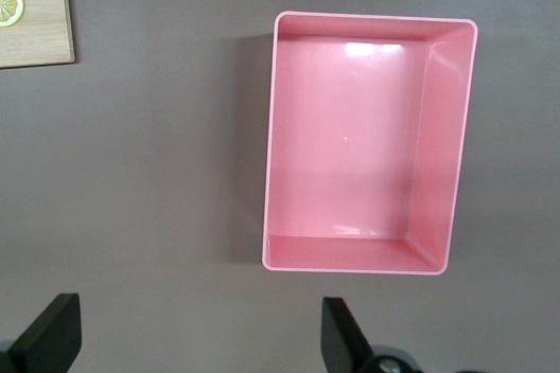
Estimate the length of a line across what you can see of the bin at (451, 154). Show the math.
Real size ≈ 25.2 cm
Edges: (267, 140), (461, 149)
Size in the image = √((461 − 267)² + (149 − 140)²) = 194 px
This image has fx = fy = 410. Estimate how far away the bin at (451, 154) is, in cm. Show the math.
Depth = focal length × real size ÷ size in the image = 410 × 25.2 ÷ 194 = 53.3 cm
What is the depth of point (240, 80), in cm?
58.7
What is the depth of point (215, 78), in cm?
58.7
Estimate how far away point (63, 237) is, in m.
0.621
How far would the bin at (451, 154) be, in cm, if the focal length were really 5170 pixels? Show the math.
Depth = focal length × real size ÷ size in the image = 5170 × 25.2 ÷ 194 = 671.6 cm
